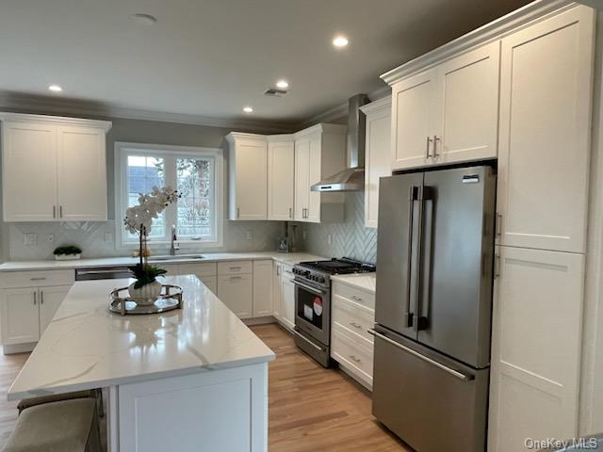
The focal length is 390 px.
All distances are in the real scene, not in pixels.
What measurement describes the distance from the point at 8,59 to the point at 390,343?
362 cm

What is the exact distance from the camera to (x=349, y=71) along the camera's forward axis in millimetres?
3285

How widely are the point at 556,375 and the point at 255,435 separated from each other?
52.5 inches

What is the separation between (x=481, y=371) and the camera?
6.48 ft

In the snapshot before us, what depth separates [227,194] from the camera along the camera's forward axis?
5.34 m

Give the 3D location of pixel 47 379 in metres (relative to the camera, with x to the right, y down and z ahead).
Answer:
(-0.90, 0.54, 1.37)

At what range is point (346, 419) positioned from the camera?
9.27 feet

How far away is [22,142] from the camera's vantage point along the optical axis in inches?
158

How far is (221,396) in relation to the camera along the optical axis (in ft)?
5.18

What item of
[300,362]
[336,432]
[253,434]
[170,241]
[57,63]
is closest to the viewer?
[253,434]

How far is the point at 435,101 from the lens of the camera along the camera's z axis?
7.57 ft

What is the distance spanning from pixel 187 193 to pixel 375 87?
2848 millimetres

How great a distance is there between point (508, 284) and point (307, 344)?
2512mm

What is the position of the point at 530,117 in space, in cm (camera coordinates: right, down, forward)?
(105, -50, 178)

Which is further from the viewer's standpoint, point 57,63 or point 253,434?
point 57,63

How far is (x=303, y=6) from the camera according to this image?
222 centimetres

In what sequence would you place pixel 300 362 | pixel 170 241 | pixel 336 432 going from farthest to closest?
1. pixel 170 241
2. pixel 300 362
3. pixel 336 432

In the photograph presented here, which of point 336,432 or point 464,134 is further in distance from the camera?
point 336,432

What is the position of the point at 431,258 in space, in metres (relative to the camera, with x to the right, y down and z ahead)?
(0.74, 0.18, 2.20)

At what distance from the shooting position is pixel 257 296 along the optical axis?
492cm

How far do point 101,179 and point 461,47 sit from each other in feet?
12.7

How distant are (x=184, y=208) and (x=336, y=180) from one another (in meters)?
2.41
